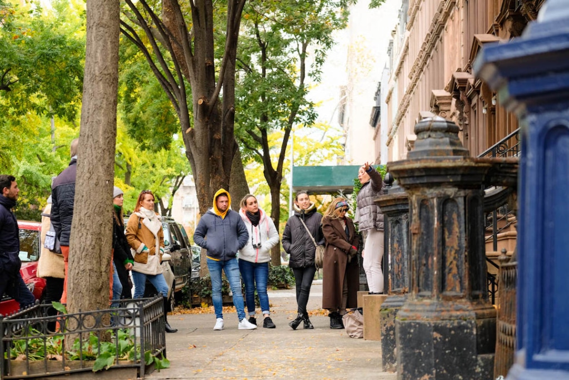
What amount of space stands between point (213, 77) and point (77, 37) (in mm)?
16916

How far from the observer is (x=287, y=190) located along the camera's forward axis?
2338 inches

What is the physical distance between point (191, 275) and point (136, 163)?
2491 centimetres

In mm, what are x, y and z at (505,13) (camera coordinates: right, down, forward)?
(4355, -3484, 17594)

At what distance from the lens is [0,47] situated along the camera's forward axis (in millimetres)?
23594

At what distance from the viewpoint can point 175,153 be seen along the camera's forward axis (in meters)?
52.9

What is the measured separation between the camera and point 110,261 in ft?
26.8

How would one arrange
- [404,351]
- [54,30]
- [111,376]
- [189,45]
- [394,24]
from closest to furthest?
[404,351] < [111,376] < [189,45] < [54,30] < [394,24]

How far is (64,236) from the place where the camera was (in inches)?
362

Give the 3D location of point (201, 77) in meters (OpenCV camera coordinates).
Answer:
(-1.61, -2.19, 17.31)

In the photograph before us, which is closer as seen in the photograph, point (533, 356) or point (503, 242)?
point (533, 356)

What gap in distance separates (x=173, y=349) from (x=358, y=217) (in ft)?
9.38

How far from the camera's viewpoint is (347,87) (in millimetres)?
77688

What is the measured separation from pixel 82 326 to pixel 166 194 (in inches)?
1885

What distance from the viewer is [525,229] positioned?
244cm

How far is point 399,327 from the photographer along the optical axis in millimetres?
4992

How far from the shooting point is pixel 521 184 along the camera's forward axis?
2535 mm

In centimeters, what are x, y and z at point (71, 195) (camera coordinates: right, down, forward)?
(-219, 5, 919)

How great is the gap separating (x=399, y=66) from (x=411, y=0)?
8011mm

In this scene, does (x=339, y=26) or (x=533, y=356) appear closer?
(x=533, y=356)

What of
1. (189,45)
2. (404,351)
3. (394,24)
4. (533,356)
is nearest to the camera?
(533,356)

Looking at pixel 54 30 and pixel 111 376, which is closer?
pixel 111 376

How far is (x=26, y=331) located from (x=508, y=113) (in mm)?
12573
